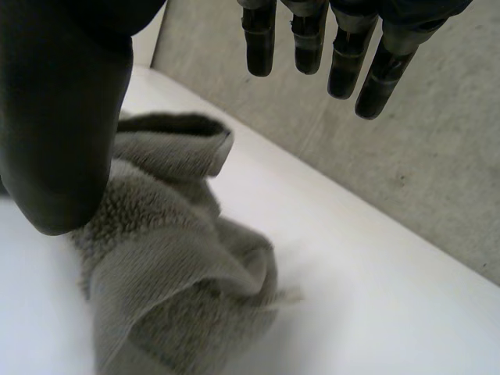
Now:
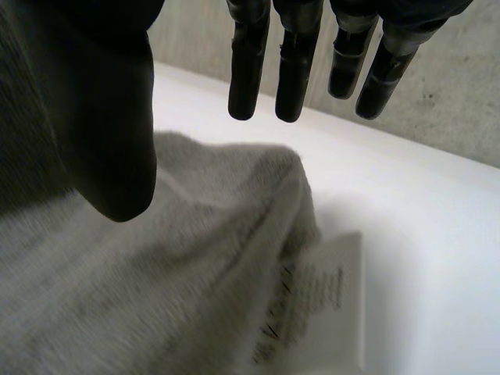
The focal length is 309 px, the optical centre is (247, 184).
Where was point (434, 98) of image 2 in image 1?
[405, 179]
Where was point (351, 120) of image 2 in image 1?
[332, 179]
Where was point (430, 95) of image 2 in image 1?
[402, 177]
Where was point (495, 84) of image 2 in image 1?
[454, 182]
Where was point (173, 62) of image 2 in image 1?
[184, 81]
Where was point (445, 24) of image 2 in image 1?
[424, 122]
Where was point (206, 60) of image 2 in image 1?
[215, 90]
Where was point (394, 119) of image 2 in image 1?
[368, 188]
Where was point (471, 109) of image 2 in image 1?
[432, 197]
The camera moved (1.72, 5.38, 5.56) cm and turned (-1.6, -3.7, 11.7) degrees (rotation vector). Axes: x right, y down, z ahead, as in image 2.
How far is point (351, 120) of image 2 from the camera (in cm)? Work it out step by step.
Match in image 1: (332, 179)
Lens distortion: small
Corrected for the turn = (332, 179) rotated by (1.6, 3.7, -11.7) degrees = (350, 151)
Disparity in y = 151 − 120 = 31 px
Pixels from centre = 151 − 184 = -33 px
Depth = (focal length × move down − pixels from centre × move ahead) / disparity = (309 × 5.38 − (-33) × 5.56) / 31 = (1662.42 − (-183.48)) / 31 = 1845.9 / 31 = 59.5 cm
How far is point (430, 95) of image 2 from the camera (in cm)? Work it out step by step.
Match in image 1: (402, 177)
Lens distortion: small
Corrected for the turn = (402, 177) rotated by (1.6, 3.7, -11.7) degrees = (422, 133)
Disparity in y = 133 − 95 = 38 px
Pixels from centre = 133 − 184 = -51 px
Depth = (focal length × move down − pixels from centre × move ahead) / disparity = (309 × 5.38 − (-51) × 5.56) / 38 = (1662.42 − (-283.56)) / 38 = 1945.98 / 38 = 51.2 cm
